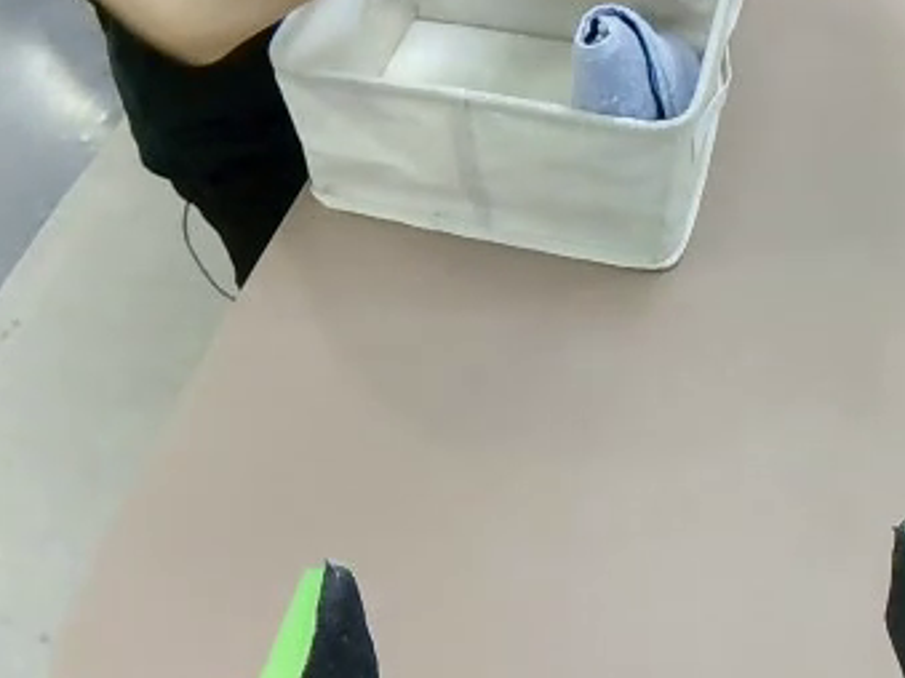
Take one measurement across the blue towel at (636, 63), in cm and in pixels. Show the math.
True size: about 5.9 cm
Endpoints: (630, 115), (642, 17)
Size in pixels = sqrt((642 - 630)^2 + (115 - 17)^2) = 99 px
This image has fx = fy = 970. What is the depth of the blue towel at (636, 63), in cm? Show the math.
Distance = focal length * true size / size in pixels = 970 * 5.9 / 99 = 57.8 cm
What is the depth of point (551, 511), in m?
0.573
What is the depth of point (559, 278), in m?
0.664
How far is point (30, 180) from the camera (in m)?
1.932
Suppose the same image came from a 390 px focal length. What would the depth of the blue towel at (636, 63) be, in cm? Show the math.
Distance = focal length * true size / size in pixels = 390 * 5.9 / 99 = 23.2 cm
